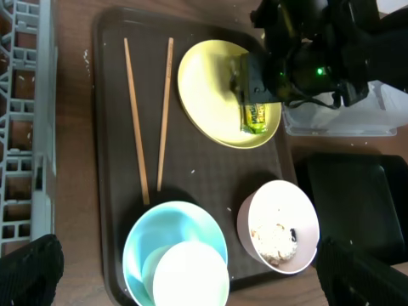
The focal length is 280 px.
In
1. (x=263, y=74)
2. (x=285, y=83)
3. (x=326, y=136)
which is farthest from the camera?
(x=326, y=136)

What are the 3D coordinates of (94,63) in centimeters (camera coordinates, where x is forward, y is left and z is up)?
(36.1, 14.7, 12.0)

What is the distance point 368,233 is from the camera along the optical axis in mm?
511

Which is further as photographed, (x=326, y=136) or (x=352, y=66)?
(x=326, y=136)

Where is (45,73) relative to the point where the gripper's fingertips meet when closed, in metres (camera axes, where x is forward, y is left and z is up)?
(0.141, 0.134, 0.105)

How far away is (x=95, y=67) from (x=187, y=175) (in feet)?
0.62

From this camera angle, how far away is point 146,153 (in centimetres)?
35.8

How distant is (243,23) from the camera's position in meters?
0.53

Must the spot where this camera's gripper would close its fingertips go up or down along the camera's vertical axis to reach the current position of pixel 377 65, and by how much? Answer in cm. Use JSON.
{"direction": "up", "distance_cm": 10.1}

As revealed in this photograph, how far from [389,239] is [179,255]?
471 mm

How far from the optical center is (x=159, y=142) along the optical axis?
0.37 metres

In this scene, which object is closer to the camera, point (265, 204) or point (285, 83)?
point (285, 83)

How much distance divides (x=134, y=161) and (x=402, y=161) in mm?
542

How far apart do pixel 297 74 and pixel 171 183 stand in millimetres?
199

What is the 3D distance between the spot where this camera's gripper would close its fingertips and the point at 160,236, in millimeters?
250

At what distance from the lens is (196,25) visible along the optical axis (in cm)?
45.9

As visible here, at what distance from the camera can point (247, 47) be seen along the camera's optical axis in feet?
1.63

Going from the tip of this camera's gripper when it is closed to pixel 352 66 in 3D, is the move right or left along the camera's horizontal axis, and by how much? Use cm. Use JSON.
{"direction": "right", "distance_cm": 12.7}

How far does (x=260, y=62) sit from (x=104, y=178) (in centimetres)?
24.1

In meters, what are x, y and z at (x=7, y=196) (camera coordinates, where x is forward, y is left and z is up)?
(0.271, 0.202, -0.045)

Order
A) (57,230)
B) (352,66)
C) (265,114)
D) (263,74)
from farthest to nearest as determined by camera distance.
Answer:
(265,114), (263,74), (57,230), (352,66)

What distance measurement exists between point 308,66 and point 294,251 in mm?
258

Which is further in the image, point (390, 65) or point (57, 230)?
point (57, 230)

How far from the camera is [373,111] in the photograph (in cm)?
60.7

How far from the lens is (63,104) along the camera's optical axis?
330 millimetres

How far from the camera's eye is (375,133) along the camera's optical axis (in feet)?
1.99

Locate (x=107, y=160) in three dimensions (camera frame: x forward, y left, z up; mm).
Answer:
(333, 119, -10)
